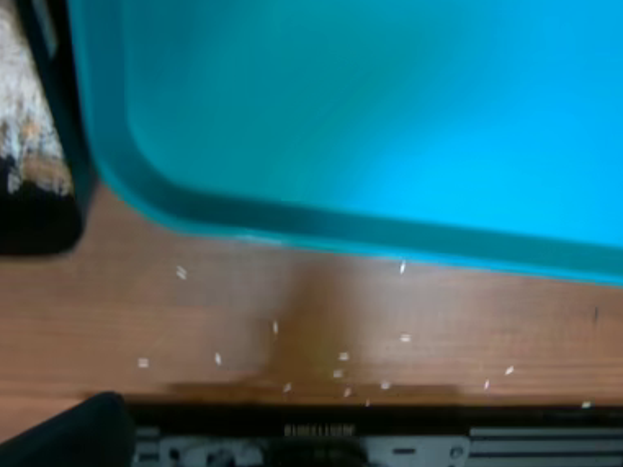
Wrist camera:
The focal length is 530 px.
Depth estimate for the point at (592,48), please.
(a) 38.4 cm
(b) 21.4 cm
Answer:
b
Can you tell me which is farther away, the point at (105,13) or the point at (314,381)?
(a) the point at (105,13)
(b) the point at (314,381)
Answer:
b
The point at (54,275) nearer to the lens than the point at (224,100)?
(a) No
(b) Yes
Answer:
a
